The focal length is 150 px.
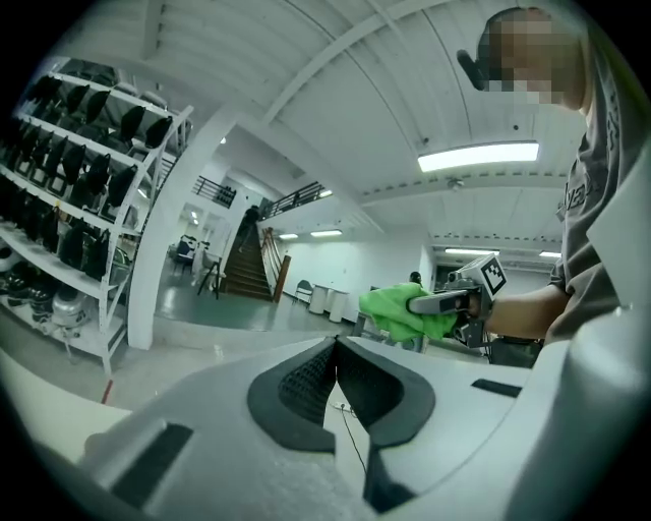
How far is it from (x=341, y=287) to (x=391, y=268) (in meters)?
1.381

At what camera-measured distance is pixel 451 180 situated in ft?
4.641

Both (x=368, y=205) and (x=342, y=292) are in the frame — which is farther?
(x=342, y=292)

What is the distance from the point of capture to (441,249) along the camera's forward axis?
382.9 centimetres

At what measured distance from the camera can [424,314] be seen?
222mm

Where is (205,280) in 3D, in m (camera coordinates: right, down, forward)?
(-2.241, 0.365, 2.273)

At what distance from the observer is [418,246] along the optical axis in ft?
9.876

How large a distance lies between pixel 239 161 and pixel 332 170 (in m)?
5.427

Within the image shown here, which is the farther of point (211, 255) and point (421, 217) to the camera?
point (421, 217)

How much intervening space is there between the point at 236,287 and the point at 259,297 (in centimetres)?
62.8

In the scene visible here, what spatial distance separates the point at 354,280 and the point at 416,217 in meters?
2.046

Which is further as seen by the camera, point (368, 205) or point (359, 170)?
point (368, 205)

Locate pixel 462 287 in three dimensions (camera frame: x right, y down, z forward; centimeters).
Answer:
(23.2, 4.9, 22.5)

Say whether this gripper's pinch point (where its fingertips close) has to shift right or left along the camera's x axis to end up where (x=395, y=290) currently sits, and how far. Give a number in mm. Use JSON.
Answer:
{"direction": "right", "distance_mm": 98}

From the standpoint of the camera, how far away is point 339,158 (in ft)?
6.748

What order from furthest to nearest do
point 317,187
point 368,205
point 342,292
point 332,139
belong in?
1. point 317,187
2. point 342,292
3. point 368,205
4. point 332,139

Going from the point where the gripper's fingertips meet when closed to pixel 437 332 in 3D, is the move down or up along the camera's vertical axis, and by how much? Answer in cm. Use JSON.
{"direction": "down", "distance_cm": 6.7}

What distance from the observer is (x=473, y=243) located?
279.5 cm

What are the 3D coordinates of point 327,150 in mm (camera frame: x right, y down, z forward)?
(-74, -1598, 1956)

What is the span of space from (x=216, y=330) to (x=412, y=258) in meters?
3.477

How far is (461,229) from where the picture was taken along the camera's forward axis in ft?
8.897

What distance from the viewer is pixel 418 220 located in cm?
302.1

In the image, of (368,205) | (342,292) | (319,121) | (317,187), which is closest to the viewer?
(319,121)

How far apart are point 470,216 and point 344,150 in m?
2.520

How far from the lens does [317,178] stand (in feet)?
7.268

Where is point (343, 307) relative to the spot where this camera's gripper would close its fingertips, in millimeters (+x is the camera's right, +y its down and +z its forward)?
(258, 1090, 3447)

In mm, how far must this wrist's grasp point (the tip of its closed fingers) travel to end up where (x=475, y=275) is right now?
263
